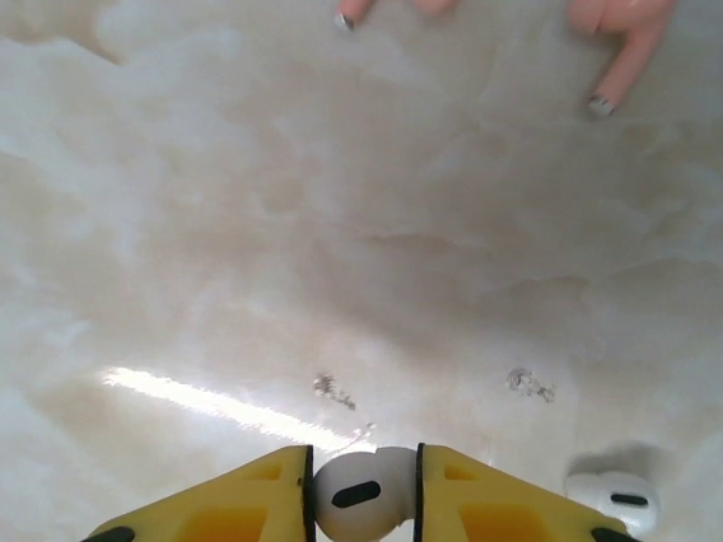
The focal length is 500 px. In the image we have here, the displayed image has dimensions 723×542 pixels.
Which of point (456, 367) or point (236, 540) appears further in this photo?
point (456, 367)

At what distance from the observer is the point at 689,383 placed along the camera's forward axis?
0.130 metres

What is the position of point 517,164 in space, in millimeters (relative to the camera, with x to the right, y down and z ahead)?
(39, -27, 126)

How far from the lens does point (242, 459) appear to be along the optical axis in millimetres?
147

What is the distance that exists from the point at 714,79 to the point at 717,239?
1.51 inches

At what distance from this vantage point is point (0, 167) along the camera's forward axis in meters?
0.140

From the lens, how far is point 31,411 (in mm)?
151

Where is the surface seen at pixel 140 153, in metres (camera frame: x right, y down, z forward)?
(-0.060, -0.032, 0.135)

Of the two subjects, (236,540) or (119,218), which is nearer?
(236,540)

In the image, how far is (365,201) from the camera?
0.431 ft

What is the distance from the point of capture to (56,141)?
137 mm

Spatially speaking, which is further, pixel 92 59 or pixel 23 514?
pixel 23 514

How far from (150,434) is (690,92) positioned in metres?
0.172

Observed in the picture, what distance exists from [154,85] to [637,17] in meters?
0.116

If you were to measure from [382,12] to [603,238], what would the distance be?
0.079 metres

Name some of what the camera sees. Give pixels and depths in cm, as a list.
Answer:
- marble table (274,229): 13.5 cm
- white earbud (358,494): 8.9 cm

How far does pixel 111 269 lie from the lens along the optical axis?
0.142 metres

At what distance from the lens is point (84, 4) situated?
0.429ft
